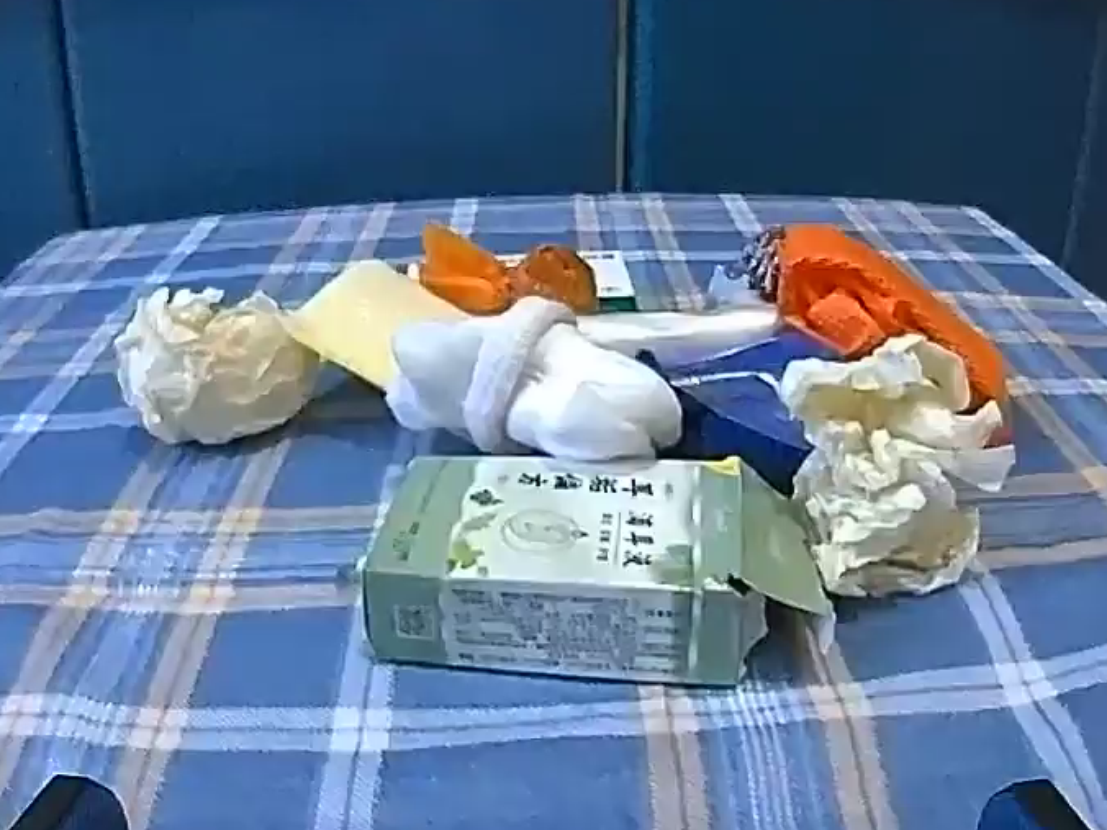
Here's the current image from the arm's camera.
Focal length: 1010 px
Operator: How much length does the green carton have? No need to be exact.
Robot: 10 cm
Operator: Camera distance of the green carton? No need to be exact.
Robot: 22 cm
